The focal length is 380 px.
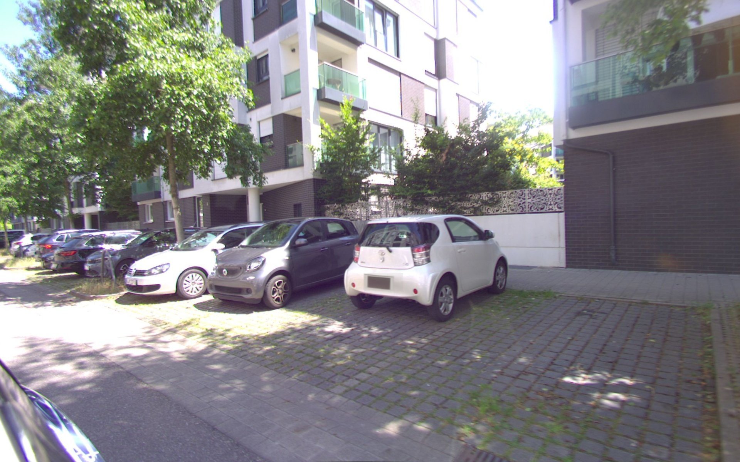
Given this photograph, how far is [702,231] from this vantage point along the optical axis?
301 inches

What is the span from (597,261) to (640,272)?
0.88 metres

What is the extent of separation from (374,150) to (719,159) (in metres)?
9.54

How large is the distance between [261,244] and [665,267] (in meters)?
8.28

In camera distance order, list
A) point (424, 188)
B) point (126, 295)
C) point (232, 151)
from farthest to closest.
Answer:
point (424, 188) → point (232, 151) → point (126, 295)

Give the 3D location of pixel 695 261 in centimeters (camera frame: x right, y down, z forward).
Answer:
(666, 62, 775)

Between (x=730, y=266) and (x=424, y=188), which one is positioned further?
(x=424, y=188)

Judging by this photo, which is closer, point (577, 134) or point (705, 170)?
point (705, 170)

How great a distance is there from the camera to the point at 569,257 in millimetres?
9246

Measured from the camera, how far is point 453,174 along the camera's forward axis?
448 inches

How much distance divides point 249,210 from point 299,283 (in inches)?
469

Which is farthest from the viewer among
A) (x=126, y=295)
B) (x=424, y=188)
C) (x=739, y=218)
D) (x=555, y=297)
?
(x=424, y=188)

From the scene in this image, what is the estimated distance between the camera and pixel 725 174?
7.40 metres

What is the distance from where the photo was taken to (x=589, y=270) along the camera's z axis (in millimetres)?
8747

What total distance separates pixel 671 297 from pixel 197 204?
21412mm

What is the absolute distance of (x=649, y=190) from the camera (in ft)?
26.7

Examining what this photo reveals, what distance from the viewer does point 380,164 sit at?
15.0 meters

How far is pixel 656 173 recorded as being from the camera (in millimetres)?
8052

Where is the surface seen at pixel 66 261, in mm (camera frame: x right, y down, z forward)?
(-9469, 988, 12232)

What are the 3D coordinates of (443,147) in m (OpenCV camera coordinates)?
(2.32, -2.36, 11.35)

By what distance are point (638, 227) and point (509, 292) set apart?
3.81 meters

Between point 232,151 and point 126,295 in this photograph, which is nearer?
point 126,295

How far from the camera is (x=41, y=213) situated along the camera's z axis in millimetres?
27080
